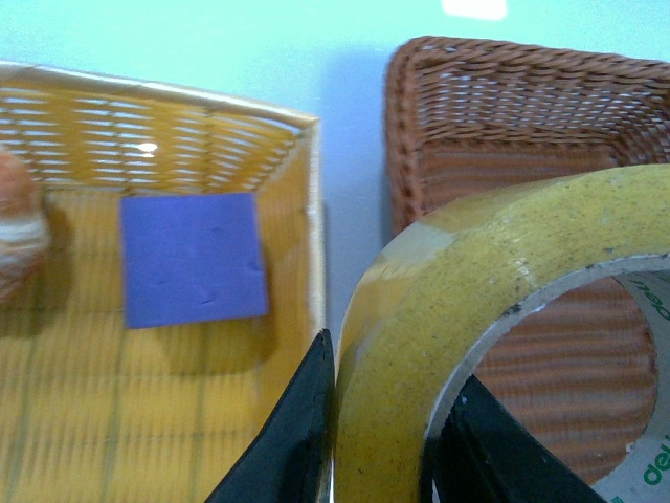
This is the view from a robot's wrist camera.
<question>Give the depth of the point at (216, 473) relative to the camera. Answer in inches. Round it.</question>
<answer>9in</answer>
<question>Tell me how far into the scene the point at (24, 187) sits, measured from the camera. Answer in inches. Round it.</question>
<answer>8in</answer>
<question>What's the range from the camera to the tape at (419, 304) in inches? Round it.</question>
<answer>3in</answer>
